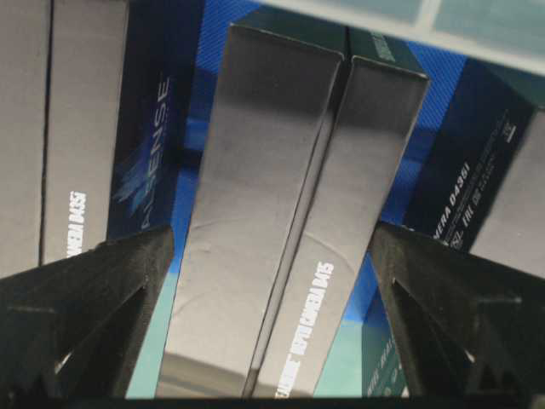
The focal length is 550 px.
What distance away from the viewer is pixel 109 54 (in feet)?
0.492

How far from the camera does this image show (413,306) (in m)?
0.130

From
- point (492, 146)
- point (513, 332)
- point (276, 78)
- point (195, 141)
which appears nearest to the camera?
point (513, 332)

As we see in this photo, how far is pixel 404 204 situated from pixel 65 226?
14.9cm

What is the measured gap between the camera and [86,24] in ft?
0.482

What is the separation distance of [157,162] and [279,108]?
3.34 inches

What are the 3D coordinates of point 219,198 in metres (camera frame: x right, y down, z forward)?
(-0.014, -0.005, 0.161)

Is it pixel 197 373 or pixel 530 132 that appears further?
pixel 197 373

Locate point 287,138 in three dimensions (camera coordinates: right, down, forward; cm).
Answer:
(0.5, -2.0, 15.0)

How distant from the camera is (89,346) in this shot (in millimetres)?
124

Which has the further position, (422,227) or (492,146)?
(422,227)

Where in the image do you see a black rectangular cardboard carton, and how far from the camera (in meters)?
[289, 229], 0.163 meters

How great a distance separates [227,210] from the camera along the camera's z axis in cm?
16.3

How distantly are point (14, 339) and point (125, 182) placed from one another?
103 millimetres

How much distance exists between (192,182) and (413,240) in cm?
15.1

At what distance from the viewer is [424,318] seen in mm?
127

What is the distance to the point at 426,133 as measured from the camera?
23.6 cm

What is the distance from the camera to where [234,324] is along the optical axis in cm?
18.1
